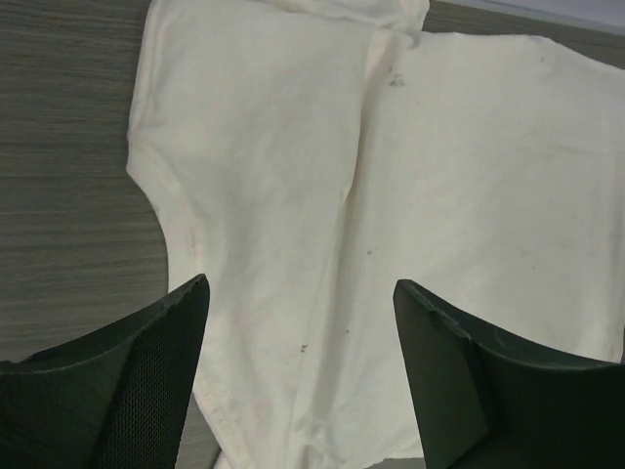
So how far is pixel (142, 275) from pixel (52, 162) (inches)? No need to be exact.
4 in
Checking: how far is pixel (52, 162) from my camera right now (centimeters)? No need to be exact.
30 cm
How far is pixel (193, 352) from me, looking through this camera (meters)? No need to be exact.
0.13 m
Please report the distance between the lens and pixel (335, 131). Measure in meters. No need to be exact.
0.37 m
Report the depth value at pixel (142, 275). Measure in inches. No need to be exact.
13 in
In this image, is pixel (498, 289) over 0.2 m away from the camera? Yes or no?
yes
